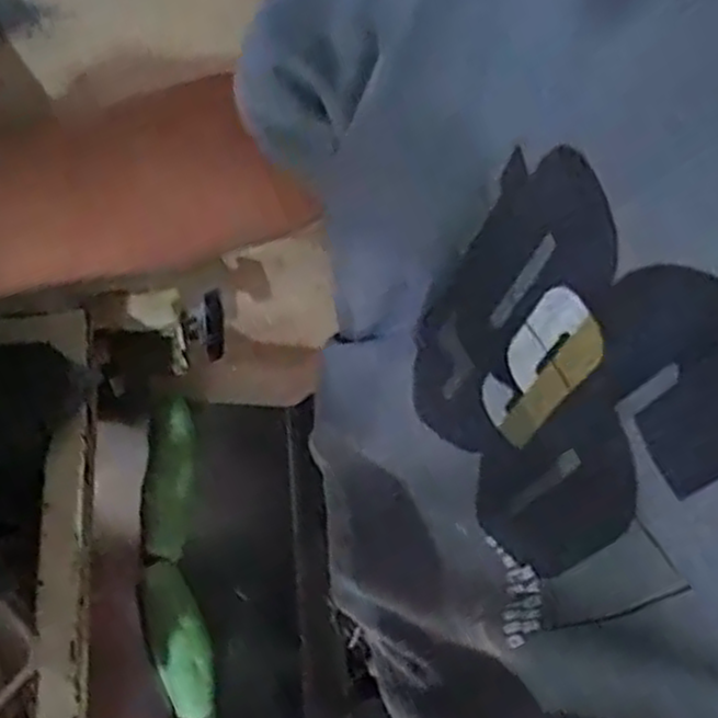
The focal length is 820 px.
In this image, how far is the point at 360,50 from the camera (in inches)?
13.59

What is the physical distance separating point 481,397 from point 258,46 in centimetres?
18.0

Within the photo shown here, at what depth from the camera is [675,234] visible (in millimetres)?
244

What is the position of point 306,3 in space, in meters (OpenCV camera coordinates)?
(-0.023, -0.147, 0.352)

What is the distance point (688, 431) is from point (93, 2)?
530 mm

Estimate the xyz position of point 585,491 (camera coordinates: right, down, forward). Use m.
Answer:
(0.079, 0.047, 0.296)

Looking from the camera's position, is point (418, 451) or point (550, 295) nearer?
point (550, 295)

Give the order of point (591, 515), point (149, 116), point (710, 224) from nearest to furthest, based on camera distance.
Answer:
1. point (710, 224)
2. point (591, 515)
3. point (149, 116)

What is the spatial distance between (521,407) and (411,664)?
0.168m

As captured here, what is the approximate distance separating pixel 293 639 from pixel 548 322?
1.897 feet

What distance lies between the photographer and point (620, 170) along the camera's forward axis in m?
0.261

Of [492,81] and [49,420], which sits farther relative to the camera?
[49,420]

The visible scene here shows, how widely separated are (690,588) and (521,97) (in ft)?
0.580

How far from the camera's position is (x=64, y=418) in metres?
0.609

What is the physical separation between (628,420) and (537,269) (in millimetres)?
65

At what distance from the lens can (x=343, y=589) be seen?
18.58 inches

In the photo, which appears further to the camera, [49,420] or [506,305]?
[49,420]

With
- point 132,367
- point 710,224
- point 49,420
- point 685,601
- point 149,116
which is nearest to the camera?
point 710,224

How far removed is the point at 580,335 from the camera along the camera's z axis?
0.287m

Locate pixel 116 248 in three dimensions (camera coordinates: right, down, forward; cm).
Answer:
(-11.3, -5.1, 37.9)

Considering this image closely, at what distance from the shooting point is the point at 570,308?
28.9 centimetres

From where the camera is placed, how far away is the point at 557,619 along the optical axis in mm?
322

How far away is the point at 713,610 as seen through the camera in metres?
0.247
